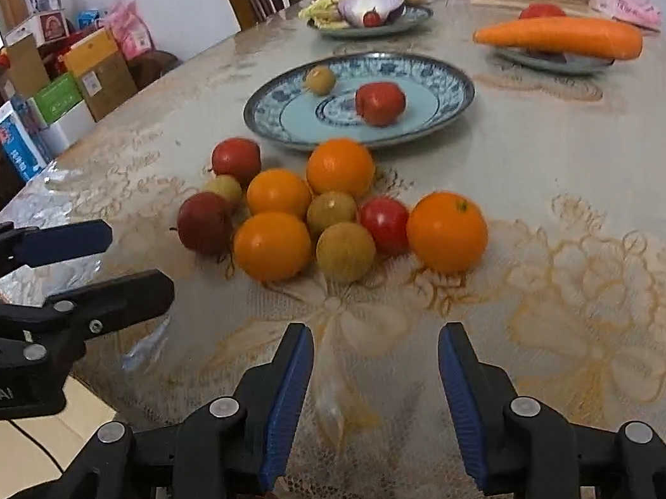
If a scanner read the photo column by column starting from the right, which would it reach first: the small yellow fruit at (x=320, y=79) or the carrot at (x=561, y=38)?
the carrot
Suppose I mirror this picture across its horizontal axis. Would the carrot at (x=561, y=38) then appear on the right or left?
right
